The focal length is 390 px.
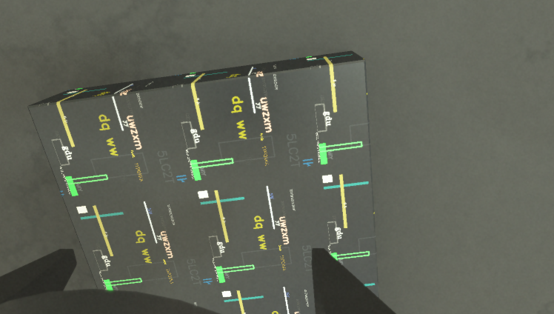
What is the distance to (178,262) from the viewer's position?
19.9 cm

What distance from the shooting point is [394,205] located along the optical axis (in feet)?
0.742

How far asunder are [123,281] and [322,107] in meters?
0.136

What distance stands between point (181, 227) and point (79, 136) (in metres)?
0.062

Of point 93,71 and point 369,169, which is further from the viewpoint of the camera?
point 93,71

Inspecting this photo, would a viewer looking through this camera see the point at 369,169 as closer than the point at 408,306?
Yes

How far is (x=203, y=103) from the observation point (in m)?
0.169

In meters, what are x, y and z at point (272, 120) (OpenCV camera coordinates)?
(-0.002, -0.016, 0.172)

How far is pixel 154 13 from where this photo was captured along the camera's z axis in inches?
7.49

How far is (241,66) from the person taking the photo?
197 millimetres

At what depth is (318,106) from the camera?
0.169 metres

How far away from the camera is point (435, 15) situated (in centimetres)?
18.9

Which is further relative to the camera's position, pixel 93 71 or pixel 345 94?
pixel 93 71

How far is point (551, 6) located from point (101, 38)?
0.720 feet

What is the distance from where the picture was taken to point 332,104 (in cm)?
16.9

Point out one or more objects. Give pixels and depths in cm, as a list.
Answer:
- box (221, 184): 18.3 cm

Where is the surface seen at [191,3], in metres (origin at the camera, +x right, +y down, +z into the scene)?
(-0.041, -0.073, 0.188)

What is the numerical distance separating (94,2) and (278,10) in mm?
88
